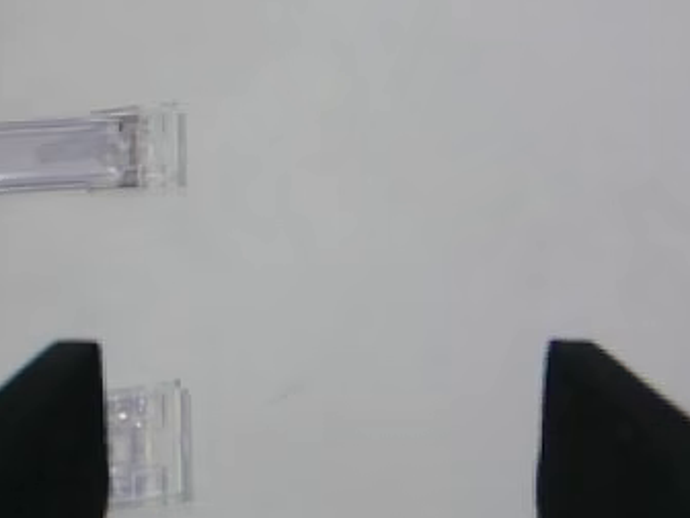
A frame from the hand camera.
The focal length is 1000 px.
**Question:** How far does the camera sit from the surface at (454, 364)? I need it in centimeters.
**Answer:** 34.4 centimeters

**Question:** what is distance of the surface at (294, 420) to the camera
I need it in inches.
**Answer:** 12.9 inches

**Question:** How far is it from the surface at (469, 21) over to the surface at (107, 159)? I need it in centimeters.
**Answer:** 16.9 centimeters

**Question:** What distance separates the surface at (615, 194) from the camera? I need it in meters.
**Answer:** 0.390 meters

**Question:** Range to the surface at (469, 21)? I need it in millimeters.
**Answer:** 435 millimeters

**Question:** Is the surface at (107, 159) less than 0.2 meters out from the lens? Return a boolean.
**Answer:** false

